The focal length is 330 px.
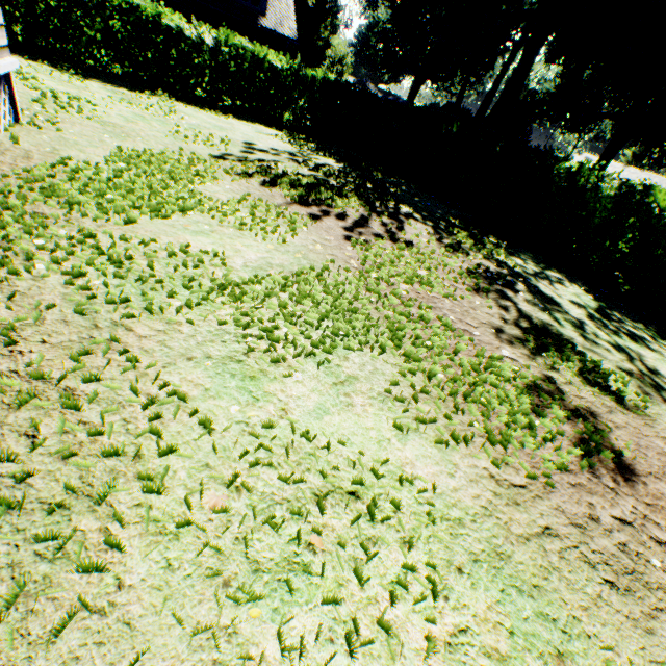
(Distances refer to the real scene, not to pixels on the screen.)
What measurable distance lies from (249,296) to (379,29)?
245ft

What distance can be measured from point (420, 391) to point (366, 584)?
1707mm

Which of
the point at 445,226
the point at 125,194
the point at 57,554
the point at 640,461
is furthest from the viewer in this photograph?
the point at 445,226

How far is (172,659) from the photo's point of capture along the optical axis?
4.50ft

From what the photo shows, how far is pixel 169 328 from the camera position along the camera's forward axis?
2.87m

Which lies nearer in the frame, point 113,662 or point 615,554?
point 113,662

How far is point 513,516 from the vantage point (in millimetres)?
2355

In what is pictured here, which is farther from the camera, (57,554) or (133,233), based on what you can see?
(133,233)

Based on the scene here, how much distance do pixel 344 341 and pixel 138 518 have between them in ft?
7.14

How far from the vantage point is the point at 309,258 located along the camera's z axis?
15.5ft

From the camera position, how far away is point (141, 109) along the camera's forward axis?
9320mm

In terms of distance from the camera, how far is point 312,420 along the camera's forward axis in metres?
2.58

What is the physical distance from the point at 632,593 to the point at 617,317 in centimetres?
614

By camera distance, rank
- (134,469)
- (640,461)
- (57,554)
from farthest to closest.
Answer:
(640,461) > (134,469) > (57,554)

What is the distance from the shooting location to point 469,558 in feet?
6.81

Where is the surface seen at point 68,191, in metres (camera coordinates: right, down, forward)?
(-3.29, -1.75, 4.14)

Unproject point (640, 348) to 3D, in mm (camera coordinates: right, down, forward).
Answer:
(5205, 255, 5637)

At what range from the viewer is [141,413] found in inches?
86.2

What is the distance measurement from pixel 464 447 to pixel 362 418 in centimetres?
87

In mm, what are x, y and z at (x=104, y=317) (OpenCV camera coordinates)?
(-1865, -123, 2719)

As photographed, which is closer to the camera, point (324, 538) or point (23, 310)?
point (324, 538)

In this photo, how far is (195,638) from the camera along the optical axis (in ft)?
4.72

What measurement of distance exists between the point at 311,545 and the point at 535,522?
163cm
